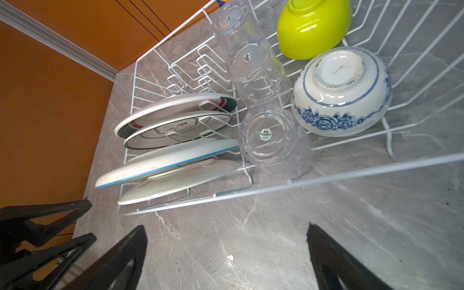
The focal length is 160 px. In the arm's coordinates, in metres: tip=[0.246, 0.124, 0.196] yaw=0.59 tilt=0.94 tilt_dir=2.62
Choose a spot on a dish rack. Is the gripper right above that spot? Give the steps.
Dish rack: pixel (210, 81)
Going straight down, the gripper lands at: (289, 214)
Error right in the image ≈ -0.153 m
Error up in the image ≈ 0.287 m
Image right, in the arm's axes = (cos(yaw), sin(yaw)) = (cos(0.59), sin(0.59)) = (0.831, 0.556)
Image up, in the arm's axes = (-sin(yaw), cos(yaw)) = (-0.556, 0.831)
Move = error right × image right + error up × image up = -0.153 × (0.831, 0.556) + 0.287 × (-0.556, 0.831) = (-0.287, 0.153) m
Goal = tip + move = (0.246, 0.124) + (-0.287, 0.153) = (-0.041, 0.277) m
Length of the move = √((-0.287)² + 0.153²) = 0.325 m
Lined up (within 0.02 m)? 0.325 ≥ 0.02, so no
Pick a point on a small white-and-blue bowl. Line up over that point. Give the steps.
Small white-and-blue bowl: pixel (342, 90)
Going straight down, the gripper lands at: (289, 214)
Error right in the image ≈ 0.086 m
Error up in the image ≈ 0.117 m
Image right, in the arm's axes = (cos(yaw), sin(yaw)) = (cos(0.59), sin(0.59)) = (0.831, 0.556)
Image up, in the arm's axes = (-sin(yaw), cos(yaw)) = (-0.556, 0.831)
Move = error right × image right + error up × image up = 0.086 × (0.831, 0.556) + 0.117 × (-0.556, 0.831) = (0.006, 0.145) m
Goal = tip + move = (0.246, 0.124) + (0.006, 0.145) = (0.252, 0.269) m
Length of the move = √(0.006² + 0.145²) = 0.145 m
Lined up already (within 0.02 m)? 0.145 ≥ 0.02, so no
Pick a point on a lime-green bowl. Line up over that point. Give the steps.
Lime-green bowl: pixel (315, 22)
Going straight down, the gripper lands at: (289, 214)
Error right in the image ≈ 0.077 m
Error up in the image ≈ 0.216 m
Image right, in the arm's axes = (cos(yaw), sin(yaw)) = (cos(0.59), sin(0.59)) = (0.831, 0.556)
Image up, in the arm's axes = (-sin(yaw), cos(yaw)) = (-0.556, 0.831)
Move = error right × image right + error up × image up = 0.077 × (0.831, 0.556) + 0.216 × (-0.556, 0.831) = (-0.056, 0.222) m
Goal = tip + move = (0.246, 0.124) + (-0.056, 0.222) = (0.190, 0.346) m
Length of the move = √((-0.056)² + 0.222²) = 0.229 m
Lined up already (within 0.02 m)? 0.229 ≥ 0.02, so no
